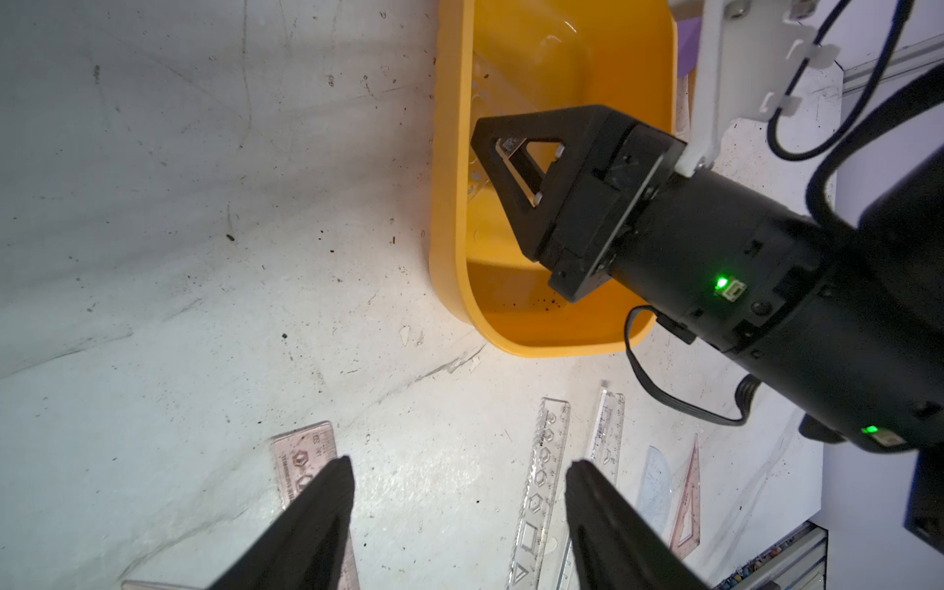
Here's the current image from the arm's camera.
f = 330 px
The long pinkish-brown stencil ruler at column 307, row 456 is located 13 cm from the end effector's fingertips.
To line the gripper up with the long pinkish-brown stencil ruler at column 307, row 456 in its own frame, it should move 9 cm to the left and 7 cm down.
